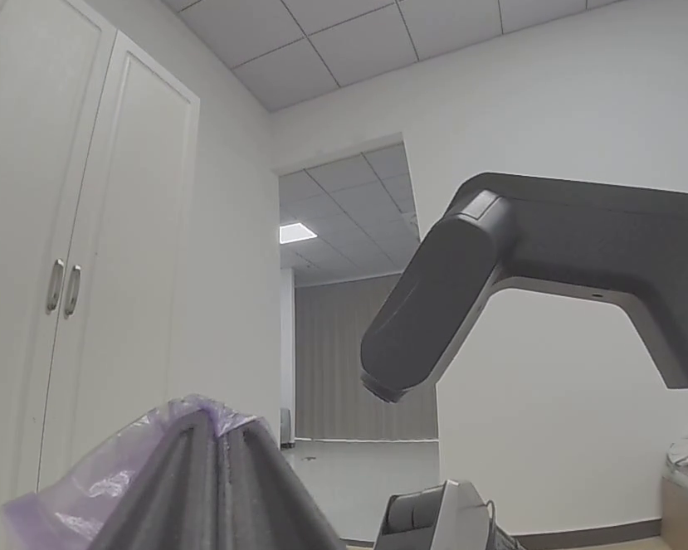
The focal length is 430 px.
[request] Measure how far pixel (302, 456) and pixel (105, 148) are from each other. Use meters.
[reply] 5.57 metres
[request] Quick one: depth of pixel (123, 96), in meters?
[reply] 0.95 metres
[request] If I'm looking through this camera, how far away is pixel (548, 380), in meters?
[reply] 2.20 metres
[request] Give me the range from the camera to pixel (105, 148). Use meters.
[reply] 0.88 metres
